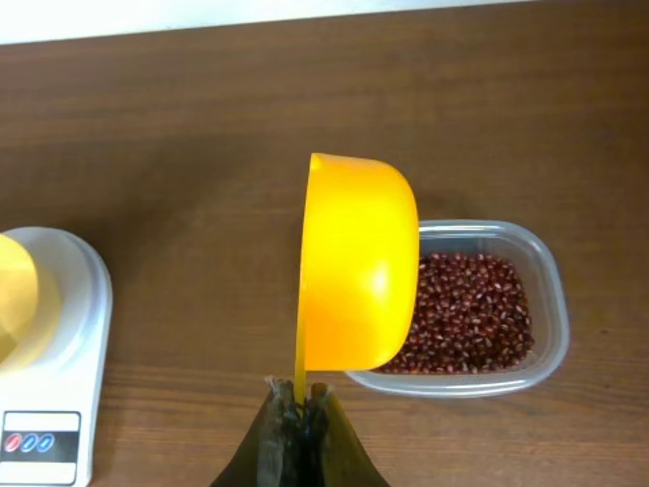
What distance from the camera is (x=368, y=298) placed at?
9.7 centimetres

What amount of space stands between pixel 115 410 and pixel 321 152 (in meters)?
0.30

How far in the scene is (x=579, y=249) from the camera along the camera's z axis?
1.266ft

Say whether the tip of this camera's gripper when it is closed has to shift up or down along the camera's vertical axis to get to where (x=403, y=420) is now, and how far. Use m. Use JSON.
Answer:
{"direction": "down", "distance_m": 0.104}

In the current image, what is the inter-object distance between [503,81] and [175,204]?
35.4 cm

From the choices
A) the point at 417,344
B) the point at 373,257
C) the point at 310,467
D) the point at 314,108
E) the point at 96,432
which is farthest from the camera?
the point at 314,108

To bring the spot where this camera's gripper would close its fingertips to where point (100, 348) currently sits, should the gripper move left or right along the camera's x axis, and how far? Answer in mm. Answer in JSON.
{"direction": "left", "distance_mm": 186}

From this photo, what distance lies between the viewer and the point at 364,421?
13.74 inches

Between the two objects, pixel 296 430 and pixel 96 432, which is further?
pixel 96 432

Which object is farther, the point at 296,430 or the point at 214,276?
the point at 214,276

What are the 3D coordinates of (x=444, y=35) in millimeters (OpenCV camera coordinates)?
(129, -225, 478)

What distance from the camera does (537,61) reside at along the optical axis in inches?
18.02

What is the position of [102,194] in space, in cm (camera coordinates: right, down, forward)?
(-22.8, -5.1, 44.0)

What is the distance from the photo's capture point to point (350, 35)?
19.20 inches

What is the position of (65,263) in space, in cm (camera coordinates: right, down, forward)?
(-22.6, 1.7, 37.2)

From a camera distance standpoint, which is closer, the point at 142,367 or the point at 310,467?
the point at 310,467

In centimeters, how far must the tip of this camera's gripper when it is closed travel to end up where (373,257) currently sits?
3.5

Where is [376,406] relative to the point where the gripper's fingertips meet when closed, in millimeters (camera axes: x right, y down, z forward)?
(45, 95, 258)

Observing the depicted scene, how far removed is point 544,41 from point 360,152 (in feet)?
0.76

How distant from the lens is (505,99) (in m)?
0.44

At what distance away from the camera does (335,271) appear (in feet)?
0.31

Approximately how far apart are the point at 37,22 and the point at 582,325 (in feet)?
2.12

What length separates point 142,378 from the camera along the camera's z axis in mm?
372

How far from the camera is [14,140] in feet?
1.55

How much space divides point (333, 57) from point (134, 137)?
23.2 centimetres

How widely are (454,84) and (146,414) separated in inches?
16.84

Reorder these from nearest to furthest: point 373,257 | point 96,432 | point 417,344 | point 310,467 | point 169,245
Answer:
point 310,467
point 373,257
point 417,344
point 96,432
point 169,245
